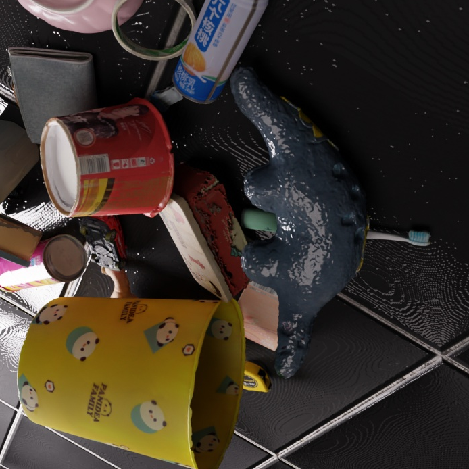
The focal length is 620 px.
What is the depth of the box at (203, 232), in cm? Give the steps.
Opposite edges: (175, 170), (240, 293)
True span ≈ 17.4 cm
Apparent span = √((240 - 175)² + (293 - 170)²) = 139 px
Distance = focal length · true span / apparent span = 620 · 17.4 / 139 = 77.6 cm
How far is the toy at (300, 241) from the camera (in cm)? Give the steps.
Opposite edges: (264, 84), (280, 378)
True span ≈ 32.0 cm
Apparent span = √((280 - 264)² + (378 - 84)²) = 294 px
Distance = focal length · true span / apparent span = 620 · 32.0 / 294 = 67.5 cm
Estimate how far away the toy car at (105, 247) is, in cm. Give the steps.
Opposite edges: (103, 216), (103, 267)
True span ≈ 7.5 cm
Apparent span = 267 - 216 = 51 px
Distance = focal length · true span / apparent span = 620 · 7.5 / 51 = 91.2 cm
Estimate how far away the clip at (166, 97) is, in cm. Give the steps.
Opposite edges: (154, 105), (177, 89)
True span ≈ 3.1 cm
Apparent span = √((177 - 154)² + (105 - 89)²) = 28 px
Distance = focal length · true span / apparent span = 620 · 3.1 / 28 = 68.6 cm
